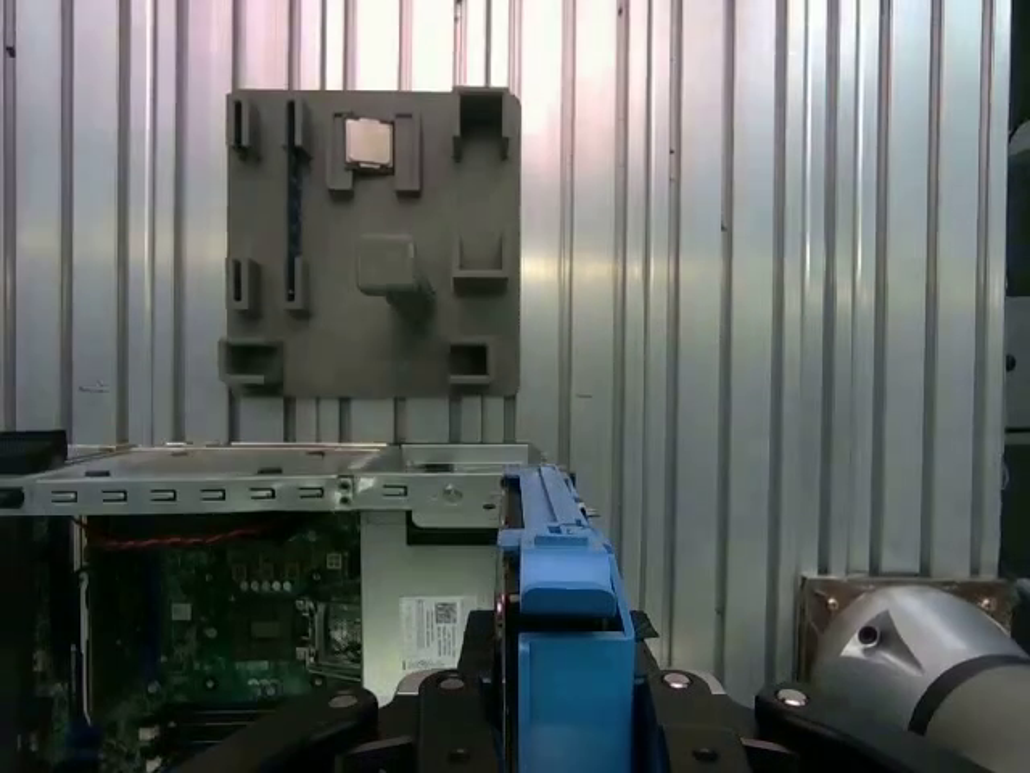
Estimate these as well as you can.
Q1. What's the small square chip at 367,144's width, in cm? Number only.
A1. 3.2

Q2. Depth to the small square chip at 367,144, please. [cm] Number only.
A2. 44.5

